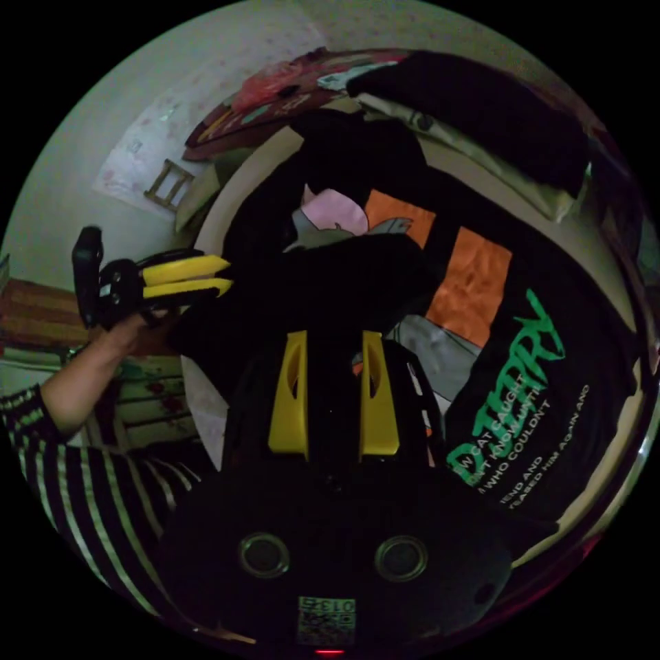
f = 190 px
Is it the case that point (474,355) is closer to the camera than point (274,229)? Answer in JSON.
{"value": true}
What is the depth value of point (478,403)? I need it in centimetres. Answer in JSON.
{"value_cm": 15.8}
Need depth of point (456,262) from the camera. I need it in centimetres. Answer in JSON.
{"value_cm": 17.4}
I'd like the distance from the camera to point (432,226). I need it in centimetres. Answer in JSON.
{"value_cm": 18.4}
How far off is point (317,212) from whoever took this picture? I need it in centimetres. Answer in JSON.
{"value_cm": 22.5}
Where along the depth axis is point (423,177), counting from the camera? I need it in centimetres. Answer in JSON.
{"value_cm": 17.5}
